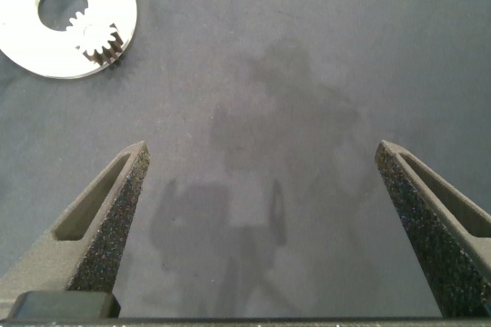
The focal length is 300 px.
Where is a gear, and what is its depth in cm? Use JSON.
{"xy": [100, 44], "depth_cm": 26.9}
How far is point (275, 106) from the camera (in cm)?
30.6
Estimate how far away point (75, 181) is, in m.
0.283
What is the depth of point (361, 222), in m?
0.307
